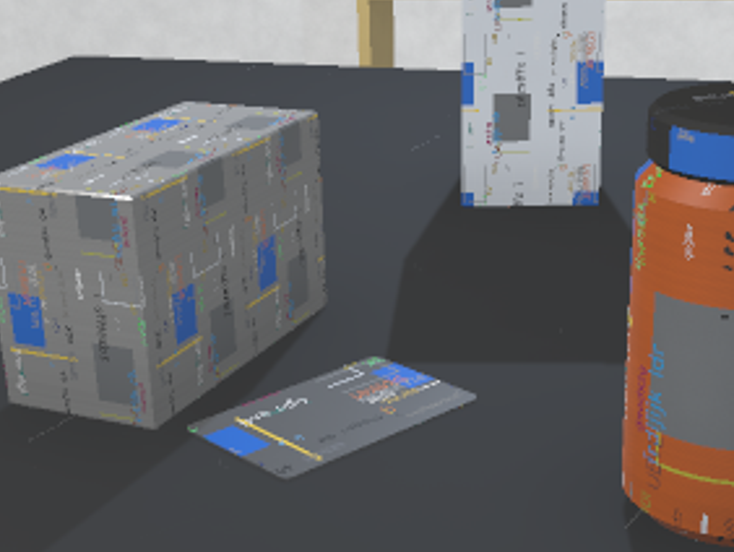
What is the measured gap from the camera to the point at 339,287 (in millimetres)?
590

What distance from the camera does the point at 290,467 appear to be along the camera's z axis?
0.432m

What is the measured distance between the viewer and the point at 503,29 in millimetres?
667

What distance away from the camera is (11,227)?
1.511ft

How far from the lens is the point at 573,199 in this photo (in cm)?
69.1

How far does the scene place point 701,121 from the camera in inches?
13.73

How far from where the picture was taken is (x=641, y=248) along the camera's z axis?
0.371 m

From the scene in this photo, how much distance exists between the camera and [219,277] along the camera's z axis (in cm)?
49.0
